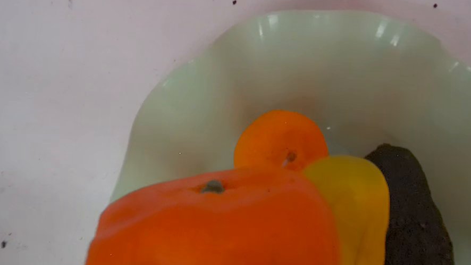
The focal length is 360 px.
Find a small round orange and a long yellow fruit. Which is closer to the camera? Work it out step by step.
Small round orange: at (280, 140), depth: about 21.1 cm
Long yellow fruit: at (348, 180), depth: about 17.1 cm
Depths: 17.1 < 21.1
Answer: long yellow fruit
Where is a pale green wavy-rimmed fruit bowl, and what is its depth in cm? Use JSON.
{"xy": [352, 69], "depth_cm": 21.6}
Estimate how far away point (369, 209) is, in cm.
16.7
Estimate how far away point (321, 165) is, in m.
0.18
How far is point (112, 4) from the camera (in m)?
0.31
